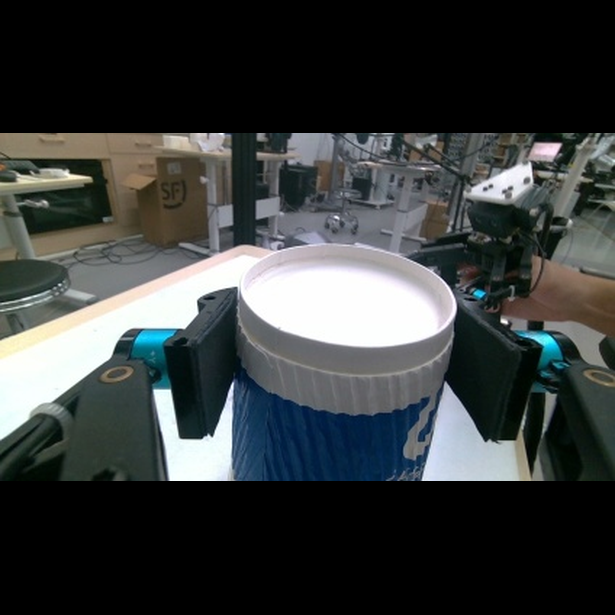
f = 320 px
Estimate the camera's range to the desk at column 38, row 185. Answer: 119.8 centimeters
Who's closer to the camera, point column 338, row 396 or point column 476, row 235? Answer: Point column 338, row 396
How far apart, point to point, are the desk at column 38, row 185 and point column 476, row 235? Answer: 153.9 centimeters
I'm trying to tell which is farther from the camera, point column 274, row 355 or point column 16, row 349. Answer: Point column 16, row 349
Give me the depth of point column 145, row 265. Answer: 218.5 centimeters
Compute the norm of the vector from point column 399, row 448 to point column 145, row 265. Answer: 242.1 centimeters
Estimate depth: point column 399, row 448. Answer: 8.0 centimeters
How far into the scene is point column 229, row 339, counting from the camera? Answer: 9.1 centimeters
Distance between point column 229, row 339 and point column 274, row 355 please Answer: 2.1 centimeters
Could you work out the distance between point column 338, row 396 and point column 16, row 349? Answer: 43.4 centimeters
